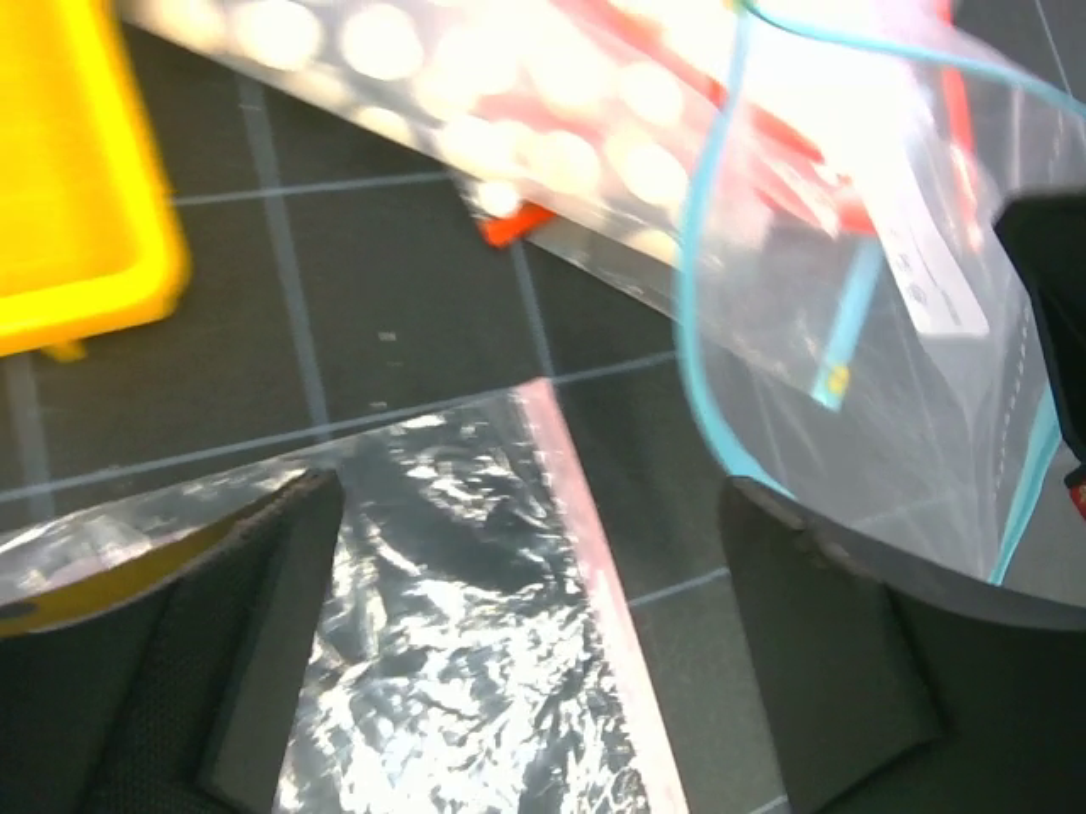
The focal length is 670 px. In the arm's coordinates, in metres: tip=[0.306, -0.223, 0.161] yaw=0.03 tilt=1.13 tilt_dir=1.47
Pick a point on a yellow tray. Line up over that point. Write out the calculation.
Yellow tray: at (92, 255)
Going straight down, the gripper lands at: (440, 528)
Offset right in the picture ~ -0.144 m
Offset up in the picture ~ 0.105 m
Picture right, in the arm's axes = (cos(yaw), sin(yaw)) = (cos(0.03), sin(0.03)) = (1.000, 0.030)
Picture up, in the arm's axes = (-sin(yaw), cos(yaw)) = (-0.030, 1.000)
Move = offset right * picture right + offset up * picture up = -0.144 * (1.000, 0.030) + 0.105 * (-0.030, 1.000) = (-0.147, 0.101) m
Target = tip + move = (0.306, -0.223) + (-0.147, 0.101) = (0.159, -0.122) m
Distance to move = sqrt((-0.147)**2 + 0.101**2) = 0.178 m
Lined up to begin with (within 0.02 m)? 0.178 >= 0.02, so no
